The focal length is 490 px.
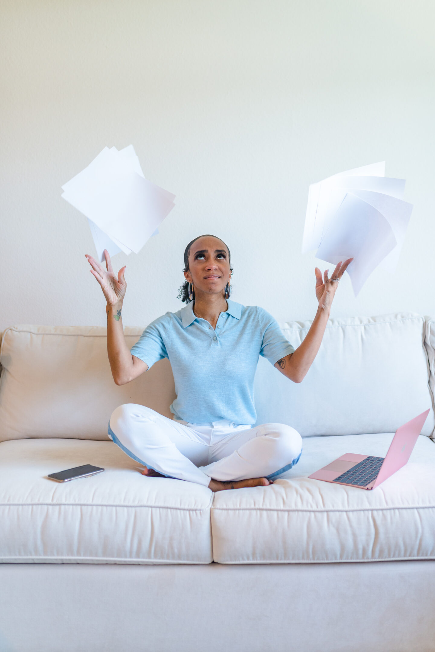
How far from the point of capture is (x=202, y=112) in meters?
2.20

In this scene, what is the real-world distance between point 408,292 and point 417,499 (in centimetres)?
125

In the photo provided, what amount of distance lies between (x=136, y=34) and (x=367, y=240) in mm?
1490

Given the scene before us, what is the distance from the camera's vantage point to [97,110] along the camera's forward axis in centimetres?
220

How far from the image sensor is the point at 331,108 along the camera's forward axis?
2.20 m

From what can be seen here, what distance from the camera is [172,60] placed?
219 cm

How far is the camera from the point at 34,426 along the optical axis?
1854 mm

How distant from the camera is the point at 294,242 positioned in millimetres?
2217

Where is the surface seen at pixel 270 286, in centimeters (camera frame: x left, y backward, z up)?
(-24, -222, 18)

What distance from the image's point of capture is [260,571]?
119cm

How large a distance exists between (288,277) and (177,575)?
1.39 m

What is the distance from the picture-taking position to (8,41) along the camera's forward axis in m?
2.19

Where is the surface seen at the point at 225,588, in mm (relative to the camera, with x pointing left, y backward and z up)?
(-20, -1187, -642)

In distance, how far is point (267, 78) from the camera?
219 cm

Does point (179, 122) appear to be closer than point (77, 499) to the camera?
No

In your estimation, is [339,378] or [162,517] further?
[339,378]

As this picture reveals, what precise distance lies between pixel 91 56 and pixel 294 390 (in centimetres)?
173

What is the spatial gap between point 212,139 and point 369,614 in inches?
74.5

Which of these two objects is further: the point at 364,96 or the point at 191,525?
the point at 364,96

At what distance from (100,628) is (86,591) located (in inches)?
3.9

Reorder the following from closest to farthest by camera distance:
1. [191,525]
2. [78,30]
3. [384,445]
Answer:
[191,525] → [384,445] → [78,30]

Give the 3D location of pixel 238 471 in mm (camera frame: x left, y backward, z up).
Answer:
(-60, -1398, -418)

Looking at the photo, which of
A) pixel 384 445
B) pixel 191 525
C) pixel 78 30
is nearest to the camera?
pixel 191 525
